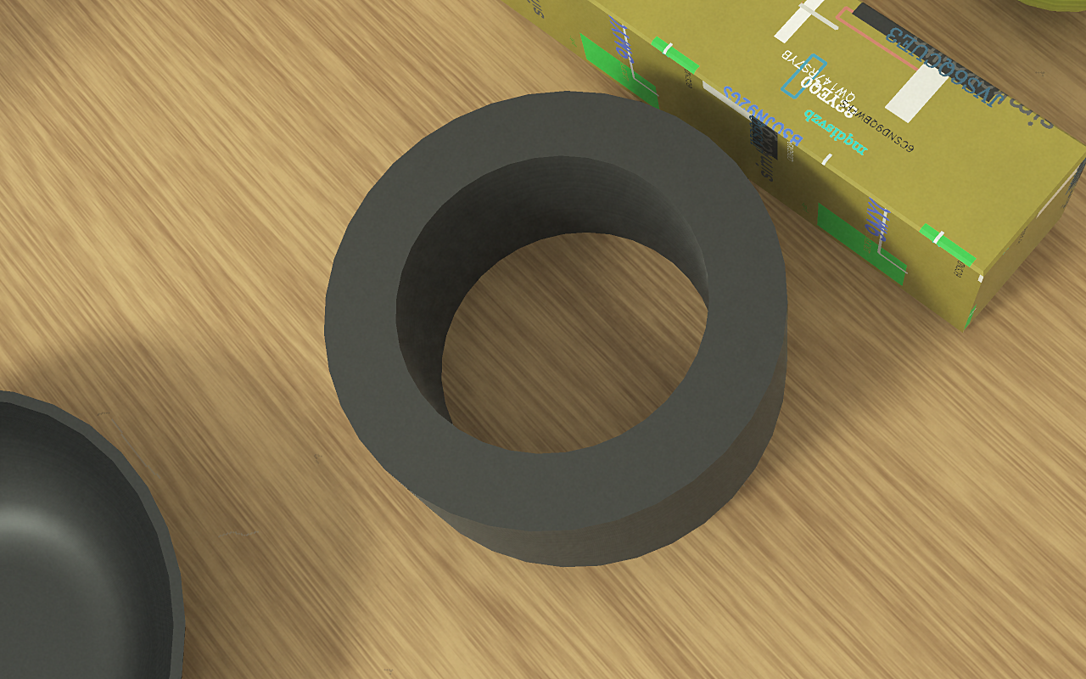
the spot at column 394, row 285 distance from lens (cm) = 33.5
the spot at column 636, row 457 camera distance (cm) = 31.1
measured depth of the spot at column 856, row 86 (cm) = 34.0
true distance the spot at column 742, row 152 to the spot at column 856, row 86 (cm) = 3.9
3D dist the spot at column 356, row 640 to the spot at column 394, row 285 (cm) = 9.5
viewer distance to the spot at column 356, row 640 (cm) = 35.7
